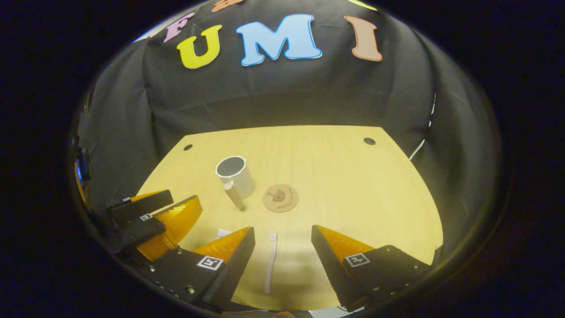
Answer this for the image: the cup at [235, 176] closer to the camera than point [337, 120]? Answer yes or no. yes
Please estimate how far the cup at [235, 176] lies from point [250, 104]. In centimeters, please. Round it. Estimated: 52 cm.
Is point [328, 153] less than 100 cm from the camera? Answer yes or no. yes
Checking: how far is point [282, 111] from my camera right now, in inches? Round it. I'd estimate 25 in.
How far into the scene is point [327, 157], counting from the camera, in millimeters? About 432 mm.
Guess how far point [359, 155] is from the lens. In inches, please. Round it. Estimated at 17 in.
